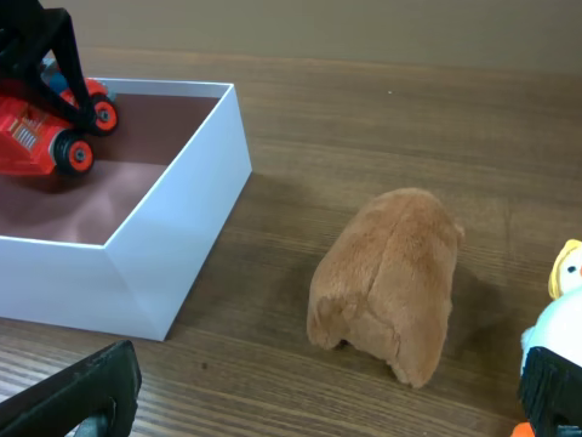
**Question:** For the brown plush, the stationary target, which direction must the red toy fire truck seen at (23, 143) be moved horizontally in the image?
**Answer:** Right

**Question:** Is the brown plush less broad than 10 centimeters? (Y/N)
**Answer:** Y

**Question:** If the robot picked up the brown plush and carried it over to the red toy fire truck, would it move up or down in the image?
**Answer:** Up

